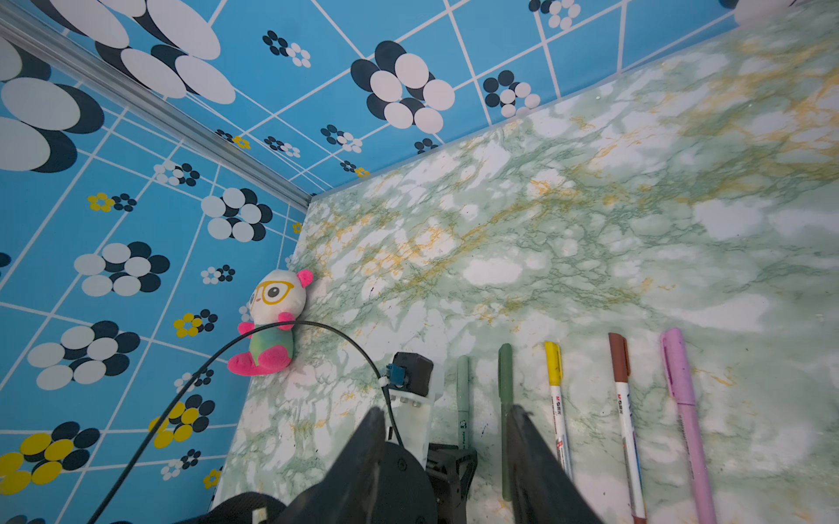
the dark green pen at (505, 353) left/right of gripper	right
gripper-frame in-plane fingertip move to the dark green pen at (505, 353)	0.073 m right, then 0.156 m down
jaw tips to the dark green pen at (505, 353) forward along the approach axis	0.187 m
